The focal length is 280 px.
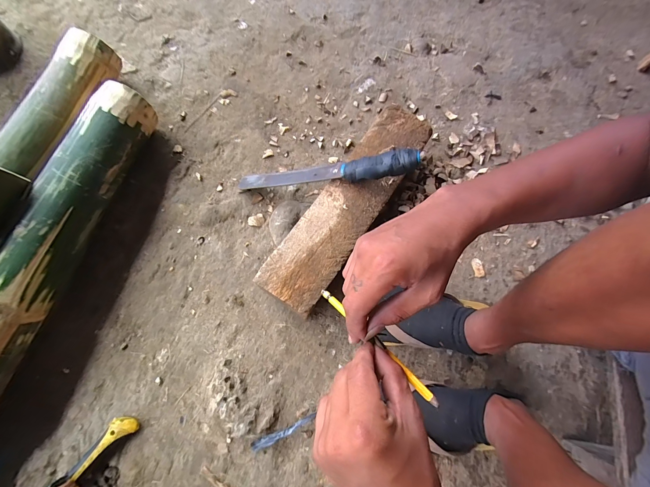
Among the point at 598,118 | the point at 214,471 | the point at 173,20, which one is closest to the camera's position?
the point at 214,471

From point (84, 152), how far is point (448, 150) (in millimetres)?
726

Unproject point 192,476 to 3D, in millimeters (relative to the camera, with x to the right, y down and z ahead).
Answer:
(-221, 388, 466)

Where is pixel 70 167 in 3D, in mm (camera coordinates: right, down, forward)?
(-440, -131, 484)

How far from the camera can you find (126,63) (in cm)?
69.2

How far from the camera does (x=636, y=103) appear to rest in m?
0.676

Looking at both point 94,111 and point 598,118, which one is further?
point 598,118

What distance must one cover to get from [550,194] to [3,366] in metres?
0.771

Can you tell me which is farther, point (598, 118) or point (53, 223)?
point (598, 118)

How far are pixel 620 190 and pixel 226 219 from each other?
576 millimetres

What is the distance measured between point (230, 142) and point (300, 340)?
0.464m

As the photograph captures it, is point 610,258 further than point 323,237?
No

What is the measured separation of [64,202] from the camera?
1.563 ft

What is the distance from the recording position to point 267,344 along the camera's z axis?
0.515 meters

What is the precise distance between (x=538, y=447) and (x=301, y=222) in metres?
0.418

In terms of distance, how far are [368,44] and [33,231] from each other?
2.685 feet

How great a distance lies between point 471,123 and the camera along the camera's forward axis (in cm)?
66.0

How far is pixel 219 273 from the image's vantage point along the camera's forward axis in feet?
1.829

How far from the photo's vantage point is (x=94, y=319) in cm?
54.0

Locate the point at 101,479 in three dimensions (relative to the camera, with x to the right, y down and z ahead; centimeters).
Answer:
(-37.4, 39.5, 46.8)

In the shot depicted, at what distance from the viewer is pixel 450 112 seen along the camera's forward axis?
67.0cm

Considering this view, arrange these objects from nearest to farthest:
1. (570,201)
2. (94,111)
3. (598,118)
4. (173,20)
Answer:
(570,201) → (94,111) → (598,118) → (173,20)

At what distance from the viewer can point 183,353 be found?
519 mm
